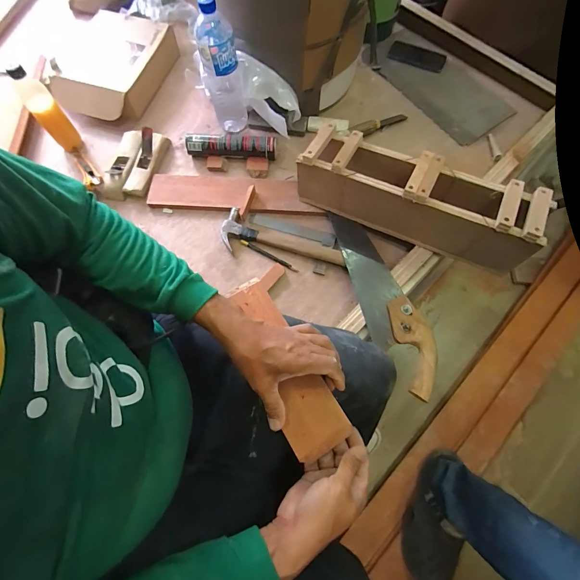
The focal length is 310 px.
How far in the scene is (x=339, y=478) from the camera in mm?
380

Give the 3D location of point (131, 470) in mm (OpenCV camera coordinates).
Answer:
(-155, 175, 300)

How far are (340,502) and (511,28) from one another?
1161mm

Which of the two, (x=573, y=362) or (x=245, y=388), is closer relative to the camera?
(x=245, y=388)

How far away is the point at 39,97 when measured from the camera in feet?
2.202

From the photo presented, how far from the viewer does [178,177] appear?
0.723 metres

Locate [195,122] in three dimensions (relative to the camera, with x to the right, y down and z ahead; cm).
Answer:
(-24.5, -43.3, 79.9)

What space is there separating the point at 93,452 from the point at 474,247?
2.046 ft

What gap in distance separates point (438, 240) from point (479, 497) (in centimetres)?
52.8

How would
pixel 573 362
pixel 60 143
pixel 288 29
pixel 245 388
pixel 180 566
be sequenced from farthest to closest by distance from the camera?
pixel 573 362 > pixel 60 143 > pixel 288 29 > pixel 245 388 > pixel 180 566

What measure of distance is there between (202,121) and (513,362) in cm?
107.6

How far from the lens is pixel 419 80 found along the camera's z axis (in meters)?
0.812

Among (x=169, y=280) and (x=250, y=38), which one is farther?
(x=250, y=38)

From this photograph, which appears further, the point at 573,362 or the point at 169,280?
the point at 573,362

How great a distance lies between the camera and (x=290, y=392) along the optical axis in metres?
0.431

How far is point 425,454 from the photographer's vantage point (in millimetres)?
803

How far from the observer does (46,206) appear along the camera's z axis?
0.917ft

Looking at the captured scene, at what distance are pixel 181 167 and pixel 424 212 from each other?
1.845 ft

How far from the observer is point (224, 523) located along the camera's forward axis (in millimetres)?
378

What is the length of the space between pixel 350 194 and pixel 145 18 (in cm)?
75.4

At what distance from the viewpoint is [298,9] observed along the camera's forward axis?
1.836ft

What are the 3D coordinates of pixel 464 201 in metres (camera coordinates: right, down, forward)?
(0.318, -0.161, 0.560)

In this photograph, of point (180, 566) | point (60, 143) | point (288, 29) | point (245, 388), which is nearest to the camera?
point (180, 566)
